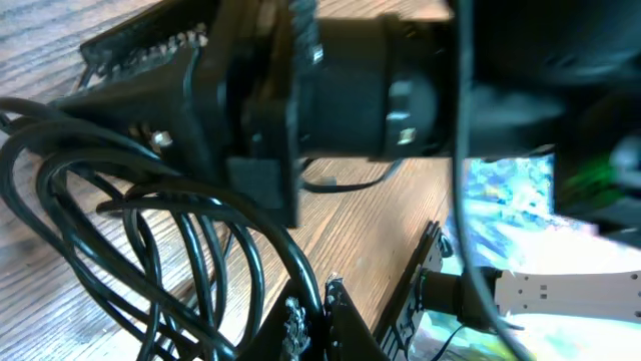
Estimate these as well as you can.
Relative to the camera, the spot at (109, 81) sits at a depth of 4.0 in.
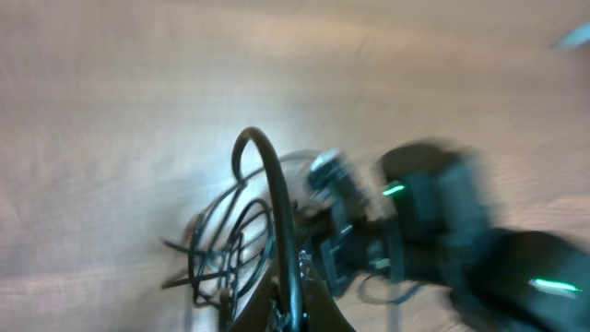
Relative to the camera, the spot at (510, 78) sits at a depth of 25.4 in.
